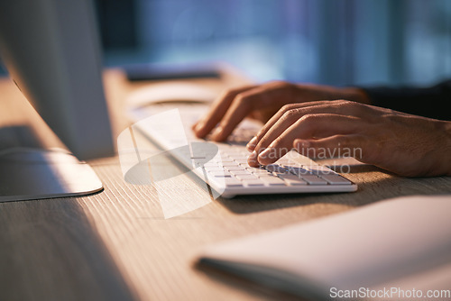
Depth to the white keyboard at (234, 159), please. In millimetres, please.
Approximately 622mm.
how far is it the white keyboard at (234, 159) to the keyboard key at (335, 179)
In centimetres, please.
Approximately 10.1cm.
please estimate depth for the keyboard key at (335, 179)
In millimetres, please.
Approximately 569mm.
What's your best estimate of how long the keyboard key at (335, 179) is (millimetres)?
Approximately 27mm.
